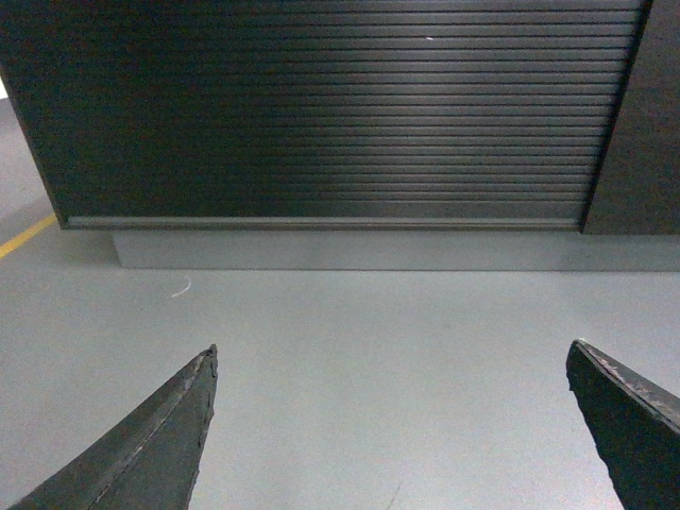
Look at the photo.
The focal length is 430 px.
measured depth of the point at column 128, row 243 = 1.175 m.
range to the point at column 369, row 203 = 1.029 m.
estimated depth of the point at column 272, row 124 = 0.947 m.
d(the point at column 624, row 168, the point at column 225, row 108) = 0.900 m.
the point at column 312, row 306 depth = 1.057 m.
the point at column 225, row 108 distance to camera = 0.933 m.
